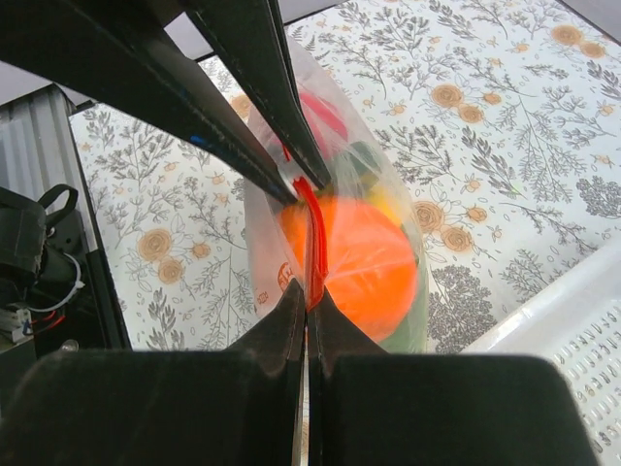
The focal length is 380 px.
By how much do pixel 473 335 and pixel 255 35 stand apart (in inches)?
13.53

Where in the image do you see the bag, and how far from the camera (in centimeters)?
(267, 262), 18.4 centimeters

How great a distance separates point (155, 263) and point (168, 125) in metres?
0.350

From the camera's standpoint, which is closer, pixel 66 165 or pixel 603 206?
pixel 603 206

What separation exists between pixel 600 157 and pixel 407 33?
303mm

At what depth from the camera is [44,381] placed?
32 millimetres

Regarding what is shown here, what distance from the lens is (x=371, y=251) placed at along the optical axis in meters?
0.172

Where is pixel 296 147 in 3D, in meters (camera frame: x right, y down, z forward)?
(-0.005, -0.029, 0.123)

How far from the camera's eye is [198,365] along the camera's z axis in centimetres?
3.3

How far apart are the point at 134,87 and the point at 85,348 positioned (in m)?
0.376

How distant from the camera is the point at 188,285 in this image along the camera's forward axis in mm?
405

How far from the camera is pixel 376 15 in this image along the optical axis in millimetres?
570

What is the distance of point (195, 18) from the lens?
0.085m

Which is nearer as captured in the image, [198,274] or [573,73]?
[198,274]

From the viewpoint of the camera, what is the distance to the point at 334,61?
53.5cm

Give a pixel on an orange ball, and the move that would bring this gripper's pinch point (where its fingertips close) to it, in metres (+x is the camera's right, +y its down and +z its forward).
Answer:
[364, 262], offset (0.025, -0.008, 0.020)

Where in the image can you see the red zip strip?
(314,248)

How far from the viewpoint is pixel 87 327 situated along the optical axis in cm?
39.0

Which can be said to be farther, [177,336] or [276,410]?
[177,336]

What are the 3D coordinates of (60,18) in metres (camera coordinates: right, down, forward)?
(-0.049, -0.042, 0.073)
